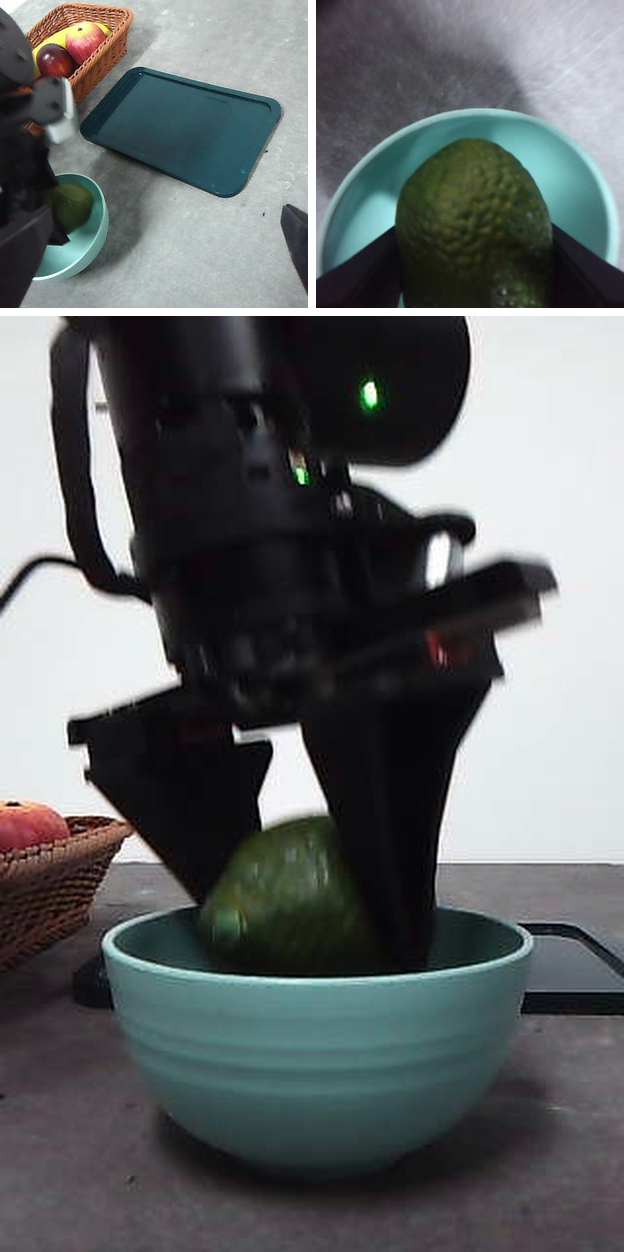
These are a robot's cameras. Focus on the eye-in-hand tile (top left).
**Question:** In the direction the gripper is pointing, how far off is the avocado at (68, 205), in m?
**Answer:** 0.179

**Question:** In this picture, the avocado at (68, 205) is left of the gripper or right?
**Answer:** left

